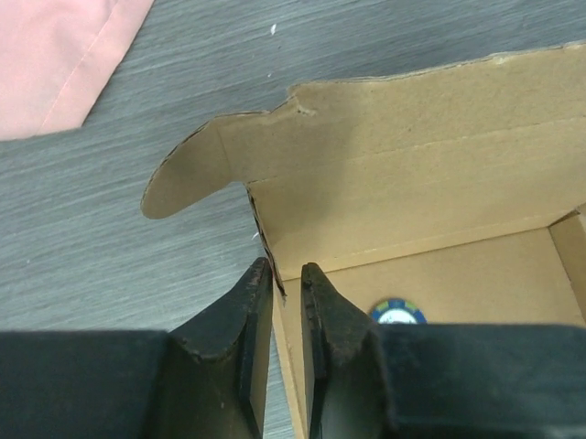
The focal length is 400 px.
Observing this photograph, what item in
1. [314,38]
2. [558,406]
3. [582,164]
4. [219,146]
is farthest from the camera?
[314,38]

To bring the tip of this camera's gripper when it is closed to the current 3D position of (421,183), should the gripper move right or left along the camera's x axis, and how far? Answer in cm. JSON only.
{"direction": "right", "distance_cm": 5.2}

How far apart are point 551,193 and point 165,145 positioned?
0.22m

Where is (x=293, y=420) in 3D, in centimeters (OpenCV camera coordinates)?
(0.0, 14.1, 27.6)

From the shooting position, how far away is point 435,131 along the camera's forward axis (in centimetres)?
11.6

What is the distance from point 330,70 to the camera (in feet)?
0.83

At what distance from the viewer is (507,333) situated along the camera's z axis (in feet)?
0.11

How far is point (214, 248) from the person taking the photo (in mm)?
264

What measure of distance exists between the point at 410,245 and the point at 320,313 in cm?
16.4

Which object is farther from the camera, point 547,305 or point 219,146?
point 547,305

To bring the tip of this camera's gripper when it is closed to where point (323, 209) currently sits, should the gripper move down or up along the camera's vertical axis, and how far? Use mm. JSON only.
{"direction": "up", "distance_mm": 23}

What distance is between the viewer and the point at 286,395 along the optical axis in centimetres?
28.0

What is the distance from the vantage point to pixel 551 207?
21.8 cm

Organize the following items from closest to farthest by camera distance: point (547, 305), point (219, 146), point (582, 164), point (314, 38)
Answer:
point (219, 146) < point (582, 164) < point (314, 38) < point (547, 305)

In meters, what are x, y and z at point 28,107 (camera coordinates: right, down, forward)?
(-0.155, -0.066, 0.230)

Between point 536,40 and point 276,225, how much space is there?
0.731ft

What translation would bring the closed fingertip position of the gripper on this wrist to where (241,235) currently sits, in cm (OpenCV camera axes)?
(-3.2, -0.8, 11.5)

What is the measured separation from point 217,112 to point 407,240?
0.464 feet

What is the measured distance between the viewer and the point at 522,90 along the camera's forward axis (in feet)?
0.34

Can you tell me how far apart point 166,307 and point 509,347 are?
0.26 metres

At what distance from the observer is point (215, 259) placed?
26.5 cm

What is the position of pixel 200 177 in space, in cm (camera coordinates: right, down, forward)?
(-2.7, -1.2, 11.6)

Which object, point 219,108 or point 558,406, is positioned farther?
point 219,108

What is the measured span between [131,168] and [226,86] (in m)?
0.08

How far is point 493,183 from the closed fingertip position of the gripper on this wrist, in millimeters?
93

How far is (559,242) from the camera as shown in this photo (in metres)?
0.28

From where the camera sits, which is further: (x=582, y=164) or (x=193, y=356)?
(x=582, y=164)
